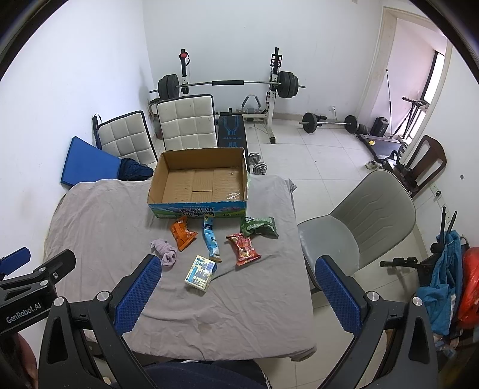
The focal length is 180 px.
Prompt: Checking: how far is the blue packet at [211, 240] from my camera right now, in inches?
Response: 22.9 inches.

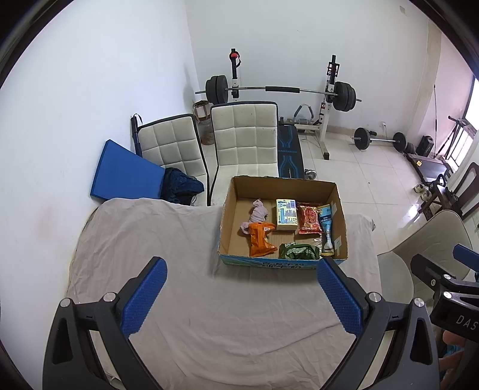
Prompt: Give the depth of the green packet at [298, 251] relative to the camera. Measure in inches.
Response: 17.7 inches.

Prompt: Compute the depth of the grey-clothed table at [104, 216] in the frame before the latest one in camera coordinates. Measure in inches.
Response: 24.3 inches.

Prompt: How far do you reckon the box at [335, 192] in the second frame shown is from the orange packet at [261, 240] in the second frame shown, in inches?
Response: 10.5 inches.

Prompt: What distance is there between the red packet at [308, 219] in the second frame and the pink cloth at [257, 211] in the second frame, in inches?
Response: 6.1 inches.

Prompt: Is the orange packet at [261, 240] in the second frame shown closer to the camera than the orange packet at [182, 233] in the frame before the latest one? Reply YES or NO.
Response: YES.

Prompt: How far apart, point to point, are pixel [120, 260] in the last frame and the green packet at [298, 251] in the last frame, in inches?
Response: 22.4 inches.

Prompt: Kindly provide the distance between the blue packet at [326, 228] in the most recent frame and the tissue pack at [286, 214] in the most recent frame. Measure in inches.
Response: 5.1 inches.

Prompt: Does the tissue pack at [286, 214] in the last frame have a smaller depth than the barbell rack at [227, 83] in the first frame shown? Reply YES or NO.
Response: YES.

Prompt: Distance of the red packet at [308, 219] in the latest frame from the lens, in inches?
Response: 20.6 inches.

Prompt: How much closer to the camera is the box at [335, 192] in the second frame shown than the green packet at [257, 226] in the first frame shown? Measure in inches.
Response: 3.4 inches.

